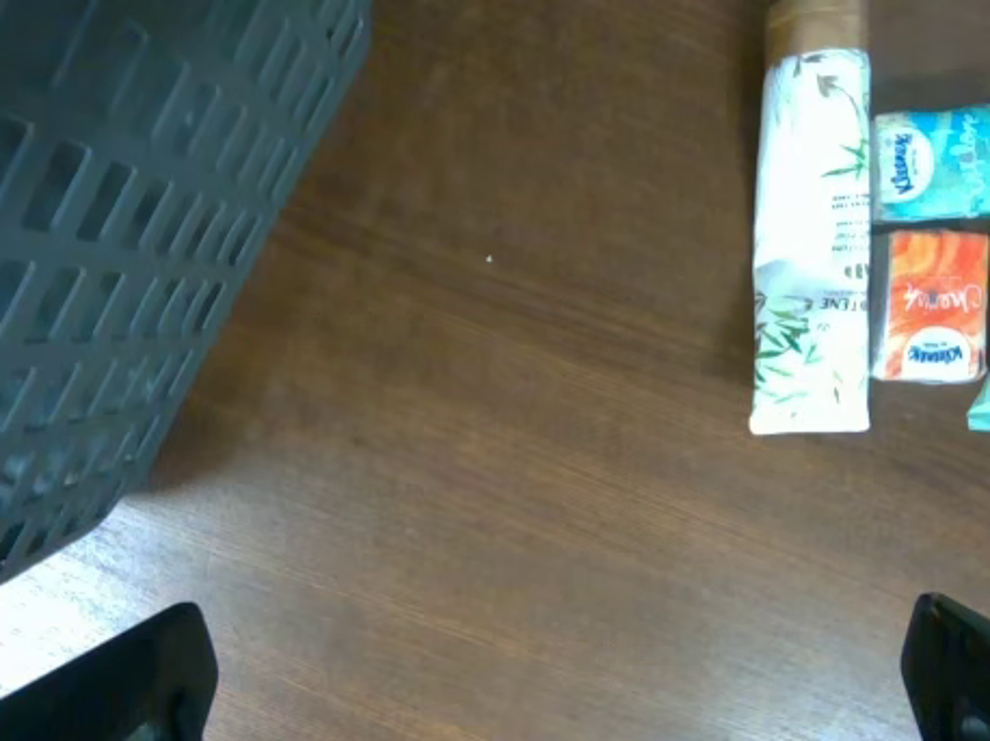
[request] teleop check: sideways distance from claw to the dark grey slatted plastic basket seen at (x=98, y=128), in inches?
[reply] 5.2 inches left.
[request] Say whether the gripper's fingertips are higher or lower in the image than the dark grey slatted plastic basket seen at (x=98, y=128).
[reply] Lower.
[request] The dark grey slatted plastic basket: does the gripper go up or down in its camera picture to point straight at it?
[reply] Up.
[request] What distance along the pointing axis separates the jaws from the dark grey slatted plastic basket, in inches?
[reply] 5.5 inches.
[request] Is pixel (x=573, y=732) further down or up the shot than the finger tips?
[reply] Down.
